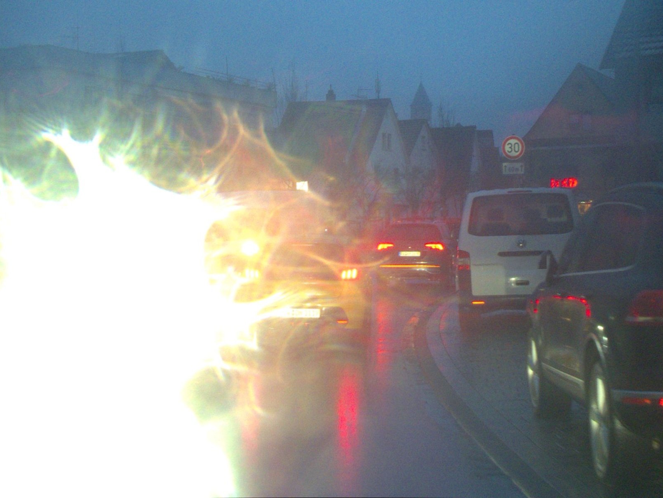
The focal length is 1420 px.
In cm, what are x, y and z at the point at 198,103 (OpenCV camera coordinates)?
(-745, -808, 7950)

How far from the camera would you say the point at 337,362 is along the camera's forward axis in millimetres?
17483

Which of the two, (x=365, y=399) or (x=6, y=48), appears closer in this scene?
(x=365, y=399)

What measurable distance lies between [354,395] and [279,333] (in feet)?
3.96

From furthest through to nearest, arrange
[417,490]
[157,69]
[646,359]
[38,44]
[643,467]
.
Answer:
[157,69]
[38,44]
[417,490]
[643,467]
[646,359]

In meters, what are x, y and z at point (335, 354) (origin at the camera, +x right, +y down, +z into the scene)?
(0.06, 1.29, 17.49)

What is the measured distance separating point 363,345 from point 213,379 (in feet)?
6.20

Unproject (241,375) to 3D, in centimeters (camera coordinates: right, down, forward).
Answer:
(-111, 155, 1750)

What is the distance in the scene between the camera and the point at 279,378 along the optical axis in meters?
17.5

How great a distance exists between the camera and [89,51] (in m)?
69.7

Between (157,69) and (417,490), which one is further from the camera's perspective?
(157,69)

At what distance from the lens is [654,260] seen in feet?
25.0

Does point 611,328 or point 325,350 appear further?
point 325,350

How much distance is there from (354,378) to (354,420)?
523 mm

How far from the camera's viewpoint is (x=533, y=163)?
35.3 metres

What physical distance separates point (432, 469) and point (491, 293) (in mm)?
10342

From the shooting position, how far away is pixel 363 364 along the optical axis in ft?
57.7

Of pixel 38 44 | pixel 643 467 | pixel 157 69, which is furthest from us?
pixel 157 69

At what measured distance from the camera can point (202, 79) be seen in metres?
79.2

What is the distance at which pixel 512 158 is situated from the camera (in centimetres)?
3546

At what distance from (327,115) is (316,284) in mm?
31863

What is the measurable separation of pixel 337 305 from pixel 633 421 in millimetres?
10155

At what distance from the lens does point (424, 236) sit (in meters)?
33.9
